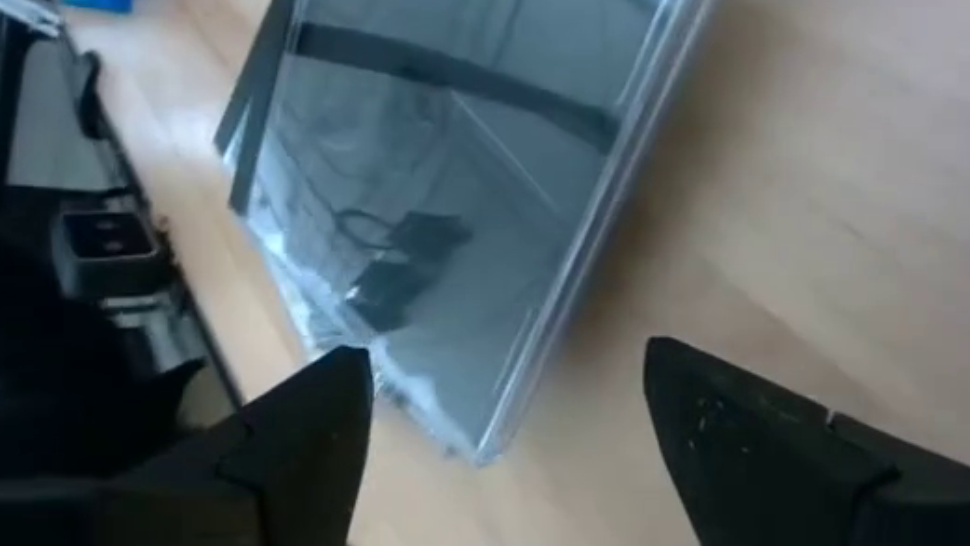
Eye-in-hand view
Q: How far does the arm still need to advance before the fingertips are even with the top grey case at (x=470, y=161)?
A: 0.053 m.
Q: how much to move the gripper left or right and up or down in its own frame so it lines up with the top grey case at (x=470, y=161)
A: Left by 0.007 m, up by 0.025 m.
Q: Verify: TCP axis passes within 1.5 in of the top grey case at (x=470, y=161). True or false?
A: True.
